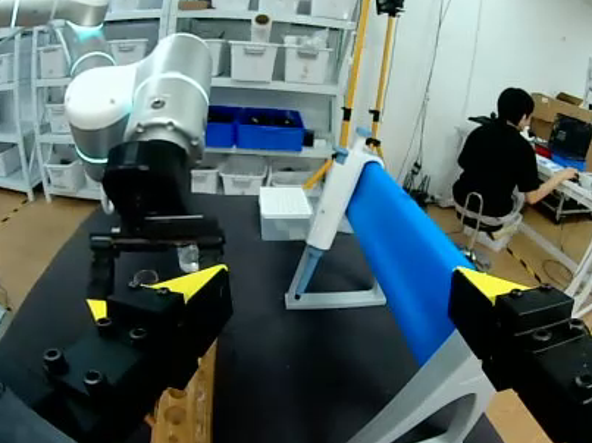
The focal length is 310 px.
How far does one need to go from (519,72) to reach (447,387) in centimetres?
333.1

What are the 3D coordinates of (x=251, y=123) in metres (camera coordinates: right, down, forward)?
(-0.319, -0.669, 2.079)

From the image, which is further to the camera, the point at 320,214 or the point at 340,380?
the point at 340,380

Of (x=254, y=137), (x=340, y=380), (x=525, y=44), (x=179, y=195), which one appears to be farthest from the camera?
(x=525, y=44)

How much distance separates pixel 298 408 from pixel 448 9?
9.340ft

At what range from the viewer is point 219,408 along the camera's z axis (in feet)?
1.061

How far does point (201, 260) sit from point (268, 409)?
210mm

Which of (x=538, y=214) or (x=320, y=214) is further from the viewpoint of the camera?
(x=538, y=214)

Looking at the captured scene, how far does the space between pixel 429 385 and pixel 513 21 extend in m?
3.317

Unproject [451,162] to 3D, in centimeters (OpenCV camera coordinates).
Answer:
(147.3, -53.2, 264.2)

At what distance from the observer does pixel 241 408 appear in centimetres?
32.8

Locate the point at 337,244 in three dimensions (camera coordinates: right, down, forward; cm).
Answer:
(8.5, 4.8, 65.1)

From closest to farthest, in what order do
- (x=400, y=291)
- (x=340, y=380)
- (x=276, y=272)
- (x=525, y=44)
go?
(x=400, y=291) → (x=340, y=380) → (x=276, y=272) → (x=525, y=44)

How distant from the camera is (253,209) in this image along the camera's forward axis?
766mm

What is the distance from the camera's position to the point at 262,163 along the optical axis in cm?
224.7

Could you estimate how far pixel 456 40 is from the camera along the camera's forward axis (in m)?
2.067

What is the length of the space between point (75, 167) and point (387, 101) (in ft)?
8.333

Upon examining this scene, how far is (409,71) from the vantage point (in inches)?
85.95

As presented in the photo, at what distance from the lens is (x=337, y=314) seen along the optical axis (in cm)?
47.9

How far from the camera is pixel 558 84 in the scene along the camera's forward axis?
2276 mm

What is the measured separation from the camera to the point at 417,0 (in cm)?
188.2

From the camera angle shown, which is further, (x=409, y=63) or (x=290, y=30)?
(x=409, y=63)

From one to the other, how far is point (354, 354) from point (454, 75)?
8.734 ft
